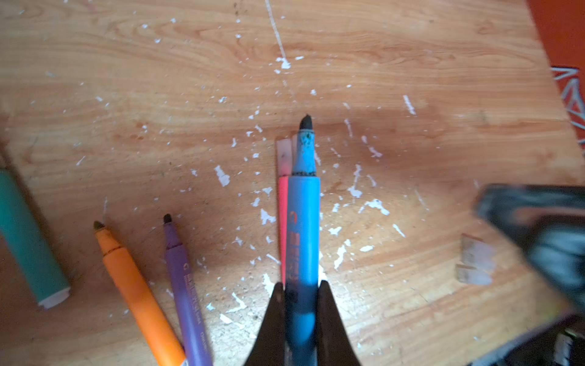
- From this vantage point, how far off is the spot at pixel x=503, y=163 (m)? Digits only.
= 0.31
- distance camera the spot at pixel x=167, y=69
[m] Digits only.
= 0.20
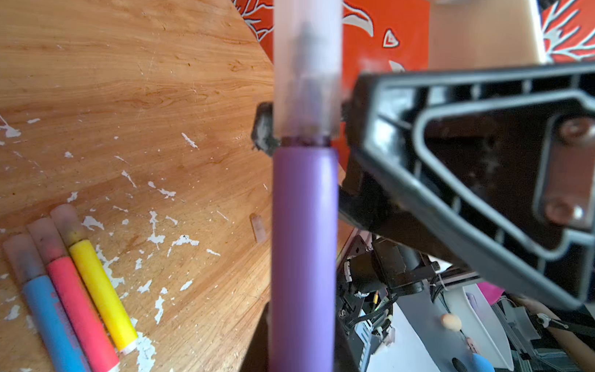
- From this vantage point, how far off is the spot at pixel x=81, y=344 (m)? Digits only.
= 0.20
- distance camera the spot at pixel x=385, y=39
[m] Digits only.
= 0.59
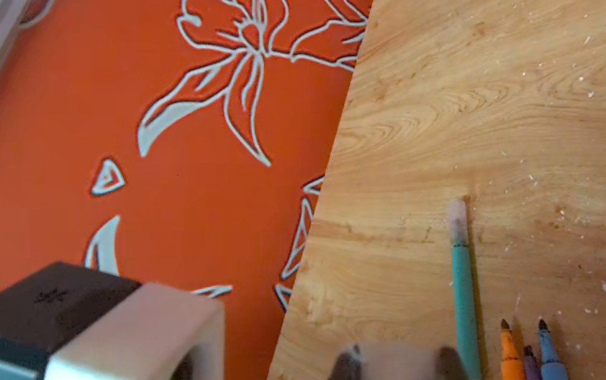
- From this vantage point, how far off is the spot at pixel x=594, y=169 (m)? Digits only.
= 0.31
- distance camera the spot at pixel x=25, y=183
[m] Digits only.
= 0.62
